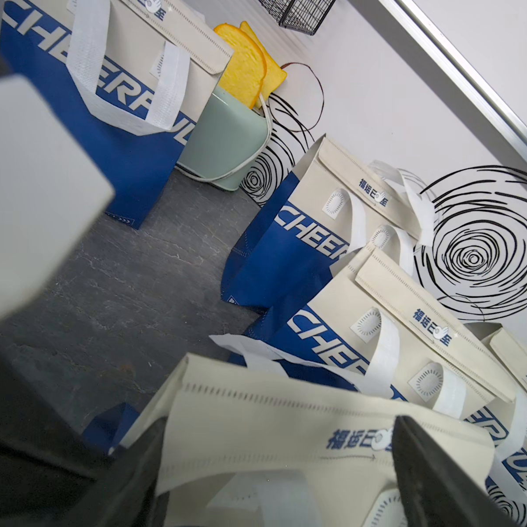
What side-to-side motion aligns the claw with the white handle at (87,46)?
Left by 178 millimetres.
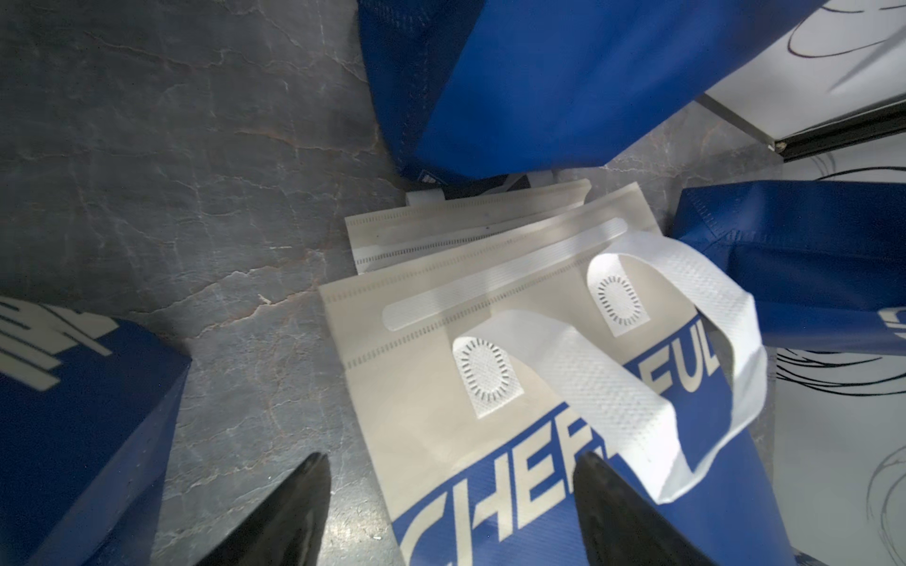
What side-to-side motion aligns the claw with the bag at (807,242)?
Right by 299 millimetres.
